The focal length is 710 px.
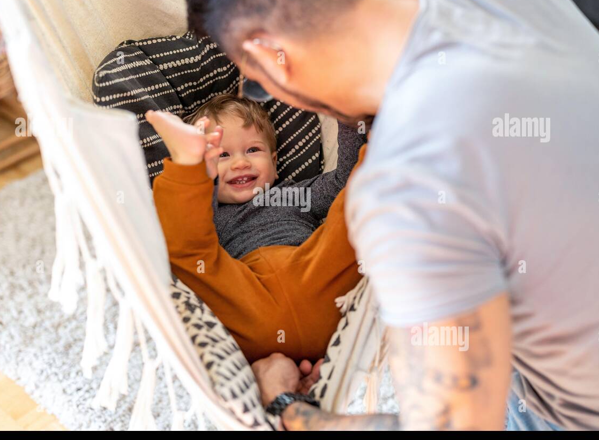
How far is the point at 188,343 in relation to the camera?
2.83ft

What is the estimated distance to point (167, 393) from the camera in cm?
149

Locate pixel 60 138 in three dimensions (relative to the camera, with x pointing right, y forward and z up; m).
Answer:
(-0.26, 0.76, 0.09)

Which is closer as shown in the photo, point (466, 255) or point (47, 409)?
point (466, 255)

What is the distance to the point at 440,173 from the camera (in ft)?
2.09

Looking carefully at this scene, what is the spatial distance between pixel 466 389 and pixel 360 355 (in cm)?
37

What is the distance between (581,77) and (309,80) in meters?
0.28

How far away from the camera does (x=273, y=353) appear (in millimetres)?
1138

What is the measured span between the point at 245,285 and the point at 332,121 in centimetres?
50

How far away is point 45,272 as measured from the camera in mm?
1725

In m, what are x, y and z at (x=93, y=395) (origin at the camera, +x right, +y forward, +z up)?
(-0.43, 1.46, -0.37)

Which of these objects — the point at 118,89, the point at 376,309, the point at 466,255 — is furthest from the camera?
the point at 118,89

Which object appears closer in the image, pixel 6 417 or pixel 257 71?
pixel 257 71

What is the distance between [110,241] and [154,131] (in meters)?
0.63

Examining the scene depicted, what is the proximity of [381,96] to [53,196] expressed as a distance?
54.0 inches

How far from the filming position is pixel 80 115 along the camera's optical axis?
79 cm

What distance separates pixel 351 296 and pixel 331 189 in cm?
33

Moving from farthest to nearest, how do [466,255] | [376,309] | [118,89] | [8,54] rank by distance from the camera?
[118,89] → [376,309] → [8,54] → [466,255]

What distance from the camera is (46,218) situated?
1.88 metres

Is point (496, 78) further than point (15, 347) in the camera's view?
No

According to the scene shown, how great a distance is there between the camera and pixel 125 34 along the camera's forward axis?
1.51 metres
